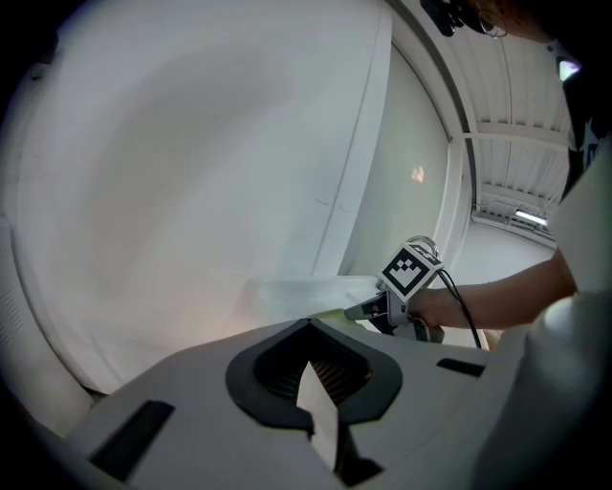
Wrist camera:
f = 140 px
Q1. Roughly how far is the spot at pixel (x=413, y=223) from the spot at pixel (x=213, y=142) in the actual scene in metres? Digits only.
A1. 1.24

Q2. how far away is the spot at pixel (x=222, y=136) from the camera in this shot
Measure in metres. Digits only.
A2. 0.21

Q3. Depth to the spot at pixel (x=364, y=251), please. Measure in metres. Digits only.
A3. 0.72

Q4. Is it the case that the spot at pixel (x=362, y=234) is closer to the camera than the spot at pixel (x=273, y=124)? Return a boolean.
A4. False

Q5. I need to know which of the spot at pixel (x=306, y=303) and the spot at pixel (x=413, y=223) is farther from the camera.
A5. spot at pixel (x=413, y=223)

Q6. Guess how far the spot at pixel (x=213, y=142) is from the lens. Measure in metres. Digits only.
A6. 0.20

